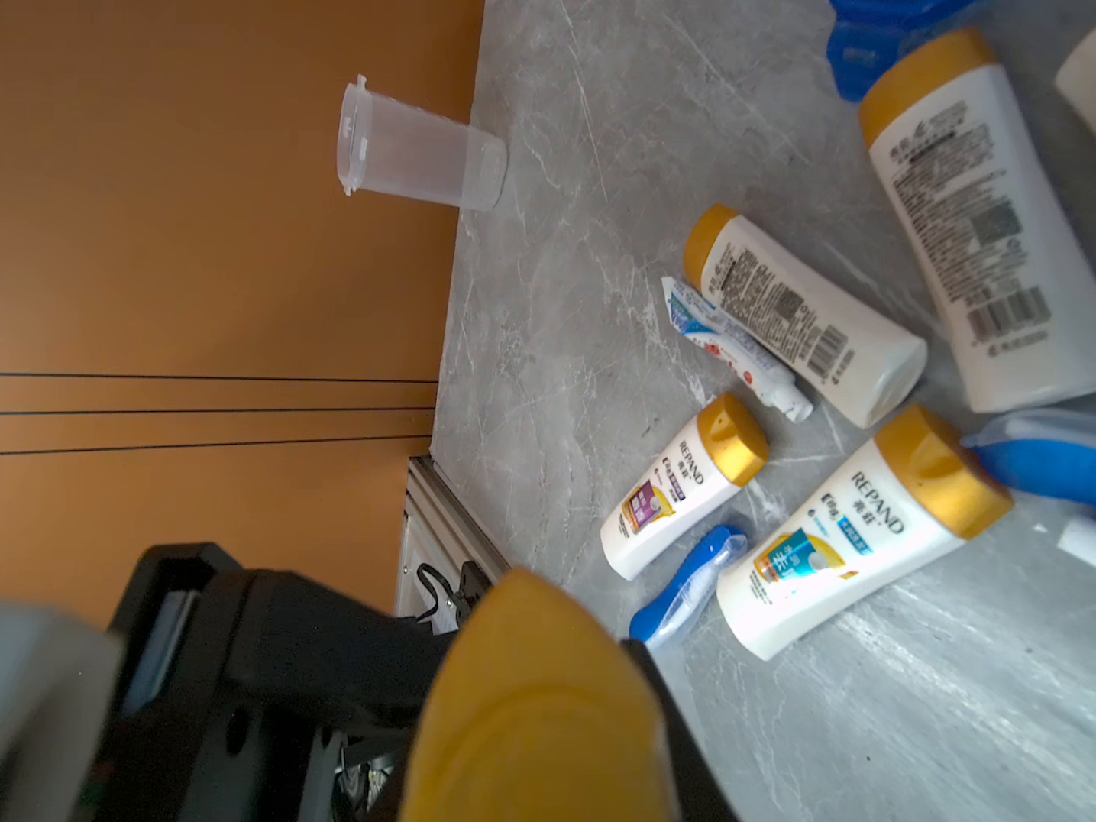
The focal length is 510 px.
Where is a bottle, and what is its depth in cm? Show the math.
Position in the image: (1037, 338)
Opposite edges: (904, 60), (1062, 399)
Span in the image = √((1062 - 904)² + (399 - 60)²) = 374 px
Actual span ≈ 11.9 cm
Distance = focal length × actual span / span in the image = 510 × 11.9 / 374 = 16.2 cm
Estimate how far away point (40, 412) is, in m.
0.49
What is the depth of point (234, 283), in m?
0.55
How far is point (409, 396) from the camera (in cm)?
68.0
